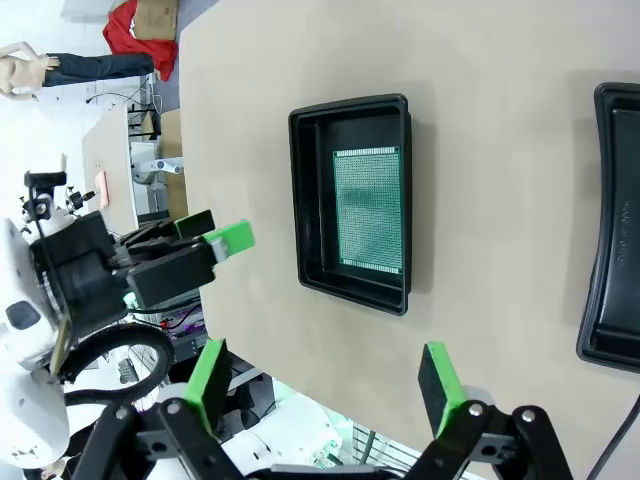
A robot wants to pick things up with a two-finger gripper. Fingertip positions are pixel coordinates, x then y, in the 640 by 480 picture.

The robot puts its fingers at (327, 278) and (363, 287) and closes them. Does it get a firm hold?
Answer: No

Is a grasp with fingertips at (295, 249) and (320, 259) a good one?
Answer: No

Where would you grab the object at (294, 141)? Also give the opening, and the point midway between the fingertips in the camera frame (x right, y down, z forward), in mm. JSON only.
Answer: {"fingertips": [[343, 303], [347, 261]], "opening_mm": 49, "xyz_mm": [27, 36, 378]}

